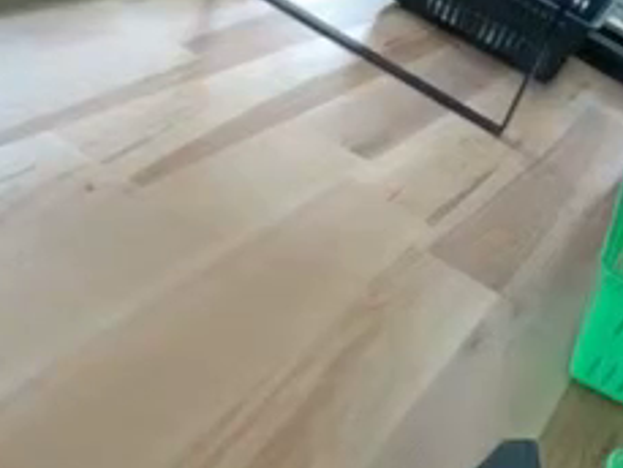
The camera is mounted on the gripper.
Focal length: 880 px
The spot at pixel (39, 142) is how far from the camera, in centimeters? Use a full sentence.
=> From where the picture was taken, the spot at pixel (39, 142) is about 37.2 cm away.
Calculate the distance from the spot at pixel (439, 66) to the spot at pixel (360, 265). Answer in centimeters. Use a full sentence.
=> The segment joining the spot at pixel (439, 66) and the spot at pixel (360, 265) has a length of 24.8 cm.
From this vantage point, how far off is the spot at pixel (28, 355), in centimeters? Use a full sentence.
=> The depth of the spot at pixel (28, 355) is 28.1 cm.
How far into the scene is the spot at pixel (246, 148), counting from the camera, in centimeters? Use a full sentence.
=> The spot at pixel (246, 148) lies at roughly 41.8 cm from the camera.
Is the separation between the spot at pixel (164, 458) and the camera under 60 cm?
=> Yes.
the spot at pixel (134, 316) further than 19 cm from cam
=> Yes.
